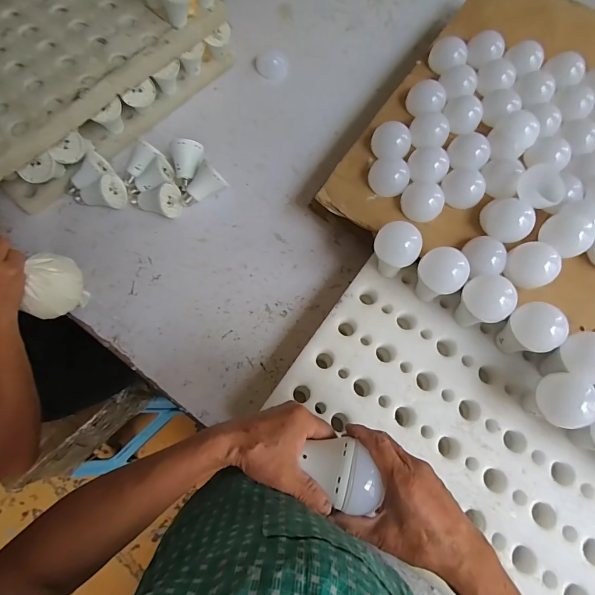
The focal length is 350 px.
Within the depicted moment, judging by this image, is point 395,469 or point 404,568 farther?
point 404,568

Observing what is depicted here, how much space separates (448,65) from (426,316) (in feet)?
1.537

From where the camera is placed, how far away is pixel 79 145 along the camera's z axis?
0.668 meters

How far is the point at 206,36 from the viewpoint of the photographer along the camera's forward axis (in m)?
0.732

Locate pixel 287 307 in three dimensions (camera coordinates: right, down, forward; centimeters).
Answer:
(-1.7, 1.7, 64.1)

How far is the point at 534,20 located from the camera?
720 mm

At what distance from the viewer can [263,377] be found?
605 millimetres

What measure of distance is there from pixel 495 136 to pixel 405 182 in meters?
0.176

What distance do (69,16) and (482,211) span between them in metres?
0.866

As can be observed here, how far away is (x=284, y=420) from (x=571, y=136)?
681 millimetres

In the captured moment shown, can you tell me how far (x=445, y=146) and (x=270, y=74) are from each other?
442 mm

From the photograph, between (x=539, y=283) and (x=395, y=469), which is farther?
(x=539, y=283)

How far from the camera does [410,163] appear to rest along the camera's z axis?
588 millimetres

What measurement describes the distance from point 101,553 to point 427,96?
0.766 metres

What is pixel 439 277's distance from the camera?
19.20 inches

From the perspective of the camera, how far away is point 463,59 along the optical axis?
64.6 centimetres

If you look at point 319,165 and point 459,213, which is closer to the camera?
point 459,213

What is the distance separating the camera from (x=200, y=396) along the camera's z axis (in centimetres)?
59.3

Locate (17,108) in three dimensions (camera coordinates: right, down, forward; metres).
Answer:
(-0.508, -0.343, 0.642)

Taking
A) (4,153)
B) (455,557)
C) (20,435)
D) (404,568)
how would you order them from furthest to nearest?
(4,153), (404,568), (20,435), (455,557)

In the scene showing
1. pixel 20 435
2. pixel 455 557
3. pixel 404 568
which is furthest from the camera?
pixel 404 568

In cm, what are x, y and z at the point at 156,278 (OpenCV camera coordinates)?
(-26.6, -3.6, 66.5)

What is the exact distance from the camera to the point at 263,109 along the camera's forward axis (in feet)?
2.531
